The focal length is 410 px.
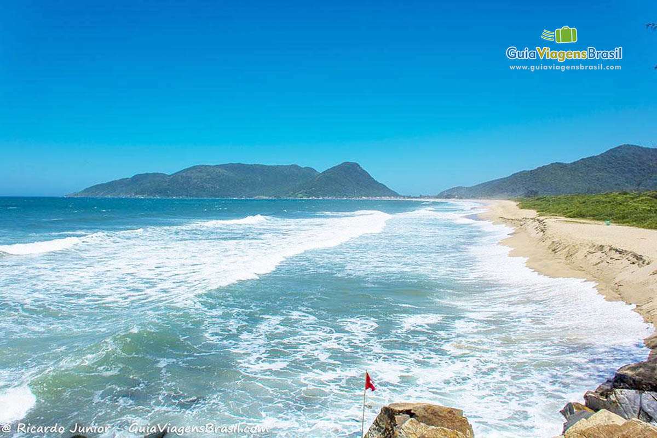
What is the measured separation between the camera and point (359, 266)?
58.4 feet

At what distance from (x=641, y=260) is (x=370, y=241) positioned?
17.0 m

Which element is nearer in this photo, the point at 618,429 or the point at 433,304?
the point at 618,429

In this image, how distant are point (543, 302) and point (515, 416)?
658 cm

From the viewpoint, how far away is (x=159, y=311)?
36.3 ft

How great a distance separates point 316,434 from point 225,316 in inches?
237

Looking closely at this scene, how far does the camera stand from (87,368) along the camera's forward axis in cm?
741

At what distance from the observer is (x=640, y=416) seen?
4.60 metres

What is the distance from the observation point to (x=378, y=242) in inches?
1067

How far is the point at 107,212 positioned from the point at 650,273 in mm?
74039

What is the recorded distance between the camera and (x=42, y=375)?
7.06 metres

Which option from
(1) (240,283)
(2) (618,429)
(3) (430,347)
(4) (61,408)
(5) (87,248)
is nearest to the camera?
(2) (618,429)

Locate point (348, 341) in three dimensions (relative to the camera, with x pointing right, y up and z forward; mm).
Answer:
(439, -2700, 8906)

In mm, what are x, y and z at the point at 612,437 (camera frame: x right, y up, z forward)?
(2451, -1885, 3494)

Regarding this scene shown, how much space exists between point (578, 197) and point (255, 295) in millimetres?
62065

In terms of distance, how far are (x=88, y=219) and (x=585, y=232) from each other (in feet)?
166

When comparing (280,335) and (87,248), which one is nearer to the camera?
(280,335)

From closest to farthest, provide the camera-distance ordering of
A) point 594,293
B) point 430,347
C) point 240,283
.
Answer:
point 430,347 < point 594,293 < point 240,283

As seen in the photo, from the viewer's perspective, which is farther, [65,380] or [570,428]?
[65,380]

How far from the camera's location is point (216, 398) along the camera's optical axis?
254 inches

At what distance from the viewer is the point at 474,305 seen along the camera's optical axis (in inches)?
447

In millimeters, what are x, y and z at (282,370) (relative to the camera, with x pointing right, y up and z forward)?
(-848, -2818, 7520)

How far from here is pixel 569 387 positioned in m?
6.46
